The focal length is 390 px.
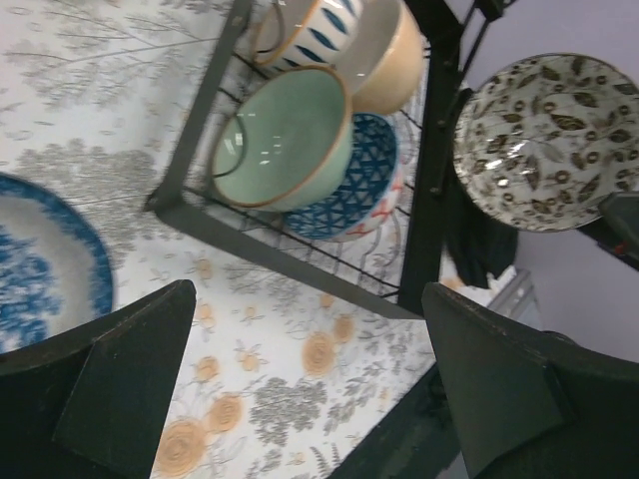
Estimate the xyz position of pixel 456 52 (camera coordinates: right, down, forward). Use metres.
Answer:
(0.190, -0.250, 0.509)

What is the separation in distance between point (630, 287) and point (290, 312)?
613 millimetres

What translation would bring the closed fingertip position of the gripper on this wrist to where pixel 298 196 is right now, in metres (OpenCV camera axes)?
(-0.008, -0.049, 0.108)

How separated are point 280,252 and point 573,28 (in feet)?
2.01

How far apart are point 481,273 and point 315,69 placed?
0.44m

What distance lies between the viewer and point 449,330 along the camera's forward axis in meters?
0.12

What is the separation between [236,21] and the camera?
0.924 ft

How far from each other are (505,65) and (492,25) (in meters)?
0.07

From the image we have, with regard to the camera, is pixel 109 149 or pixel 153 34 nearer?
pixel 109 149

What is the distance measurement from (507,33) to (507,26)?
10mm

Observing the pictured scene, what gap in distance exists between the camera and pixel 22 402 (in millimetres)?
62

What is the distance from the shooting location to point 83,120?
10.34 inches

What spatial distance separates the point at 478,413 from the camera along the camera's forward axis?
101mm

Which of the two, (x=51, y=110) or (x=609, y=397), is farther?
(x=51, y=110)

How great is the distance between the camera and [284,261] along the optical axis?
28.6 centimetres

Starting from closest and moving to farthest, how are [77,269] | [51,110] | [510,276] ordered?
[77,269] → [51,110] → [510,276]

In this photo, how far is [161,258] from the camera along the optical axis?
0.29 meters

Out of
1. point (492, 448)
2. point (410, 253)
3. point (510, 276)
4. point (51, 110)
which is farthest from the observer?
point (510, 276)

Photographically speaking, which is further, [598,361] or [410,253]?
[410,253]

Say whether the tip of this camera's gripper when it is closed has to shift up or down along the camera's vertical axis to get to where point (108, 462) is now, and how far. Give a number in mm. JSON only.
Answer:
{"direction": "down", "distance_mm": 32}

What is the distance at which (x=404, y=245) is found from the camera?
1.495 feet

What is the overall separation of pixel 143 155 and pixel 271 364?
199 millimetres

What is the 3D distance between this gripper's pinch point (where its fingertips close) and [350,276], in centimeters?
25.7

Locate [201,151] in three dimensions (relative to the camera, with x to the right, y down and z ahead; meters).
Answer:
(-0.090, -0.075, 0.319)

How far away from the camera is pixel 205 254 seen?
0.31 meters

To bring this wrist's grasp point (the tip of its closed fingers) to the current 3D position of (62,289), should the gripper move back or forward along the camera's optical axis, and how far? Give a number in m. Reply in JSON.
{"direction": "forward", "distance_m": 0.075}

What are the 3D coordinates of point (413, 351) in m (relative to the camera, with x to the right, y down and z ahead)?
(0.126, 0.133, 0.480)
